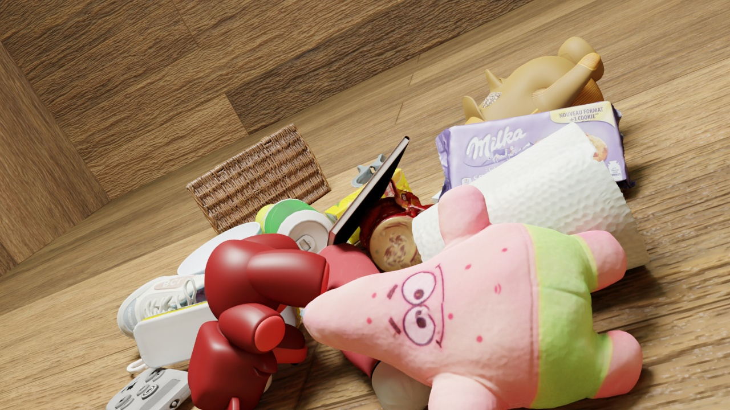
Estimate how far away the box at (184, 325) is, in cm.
63.7
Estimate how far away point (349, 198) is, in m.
0.786
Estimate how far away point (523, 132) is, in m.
0.563
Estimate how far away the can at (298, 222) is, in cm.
80.4
